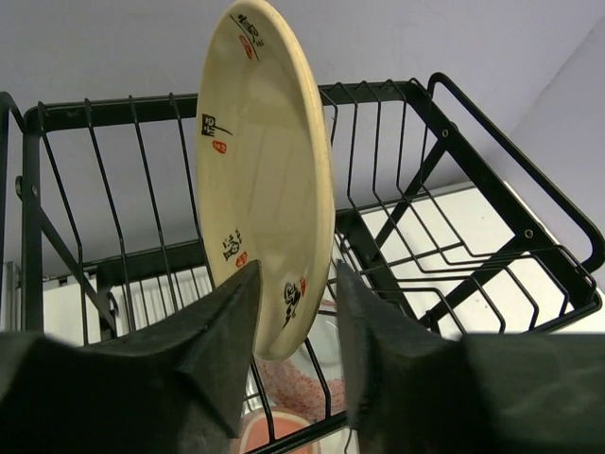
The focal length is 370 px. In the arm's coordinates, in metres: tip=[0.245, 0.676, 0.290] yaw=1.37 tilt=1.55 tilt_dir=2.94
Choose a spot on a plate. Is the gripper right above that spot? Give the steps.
Plate: pixel (266, 193)
Spot straight below the gripper: (296, 271)
Error right in the picture ≈ -0.016 m
Error up in the picture ≈ 0.053 m
Picture right, in the arm's axes = (cos(yaw), sin(yaw)) = (cos(1.37), sin(1.37)) = (0.199, 0.980)
Picture up, in the arm's axes = (-sin(yaw), cos(yaw)) = (-0.980, 0.199)
Move = error right × picture right + error up × picture up = -0.016 × (0.199, 0.980) + 0.053 × (-0.980, 0.199) = (-0.055, -0.005) m
Goal = tip + move = (0.245, 0.676) + (-0.055, -0.005) = (0.190, 0.671) m
Distance to move = √((-0.055)² + (-0.005)²) = 0.055 m
Lined up (within 0.02 m)? 0.055 ≥ 0.02, so no
